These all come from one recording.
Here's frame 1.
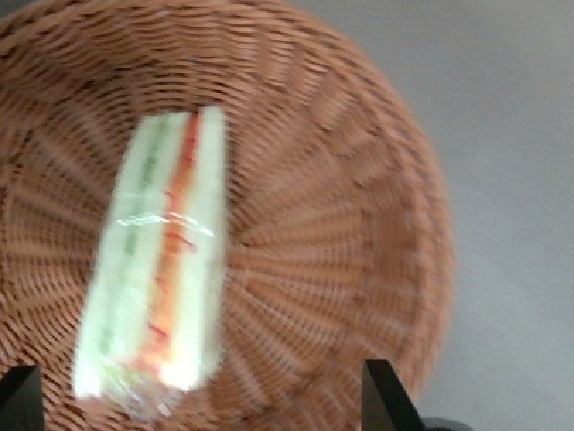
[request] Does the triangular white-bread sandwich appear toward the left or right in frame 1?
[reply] left
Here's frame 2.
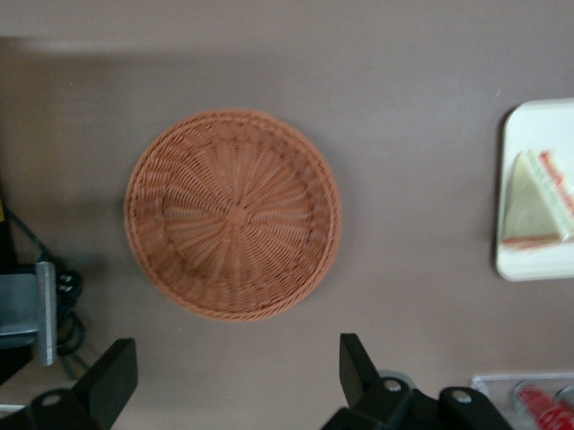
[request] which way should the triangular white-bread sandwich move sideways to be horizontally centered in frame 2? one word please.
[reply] left
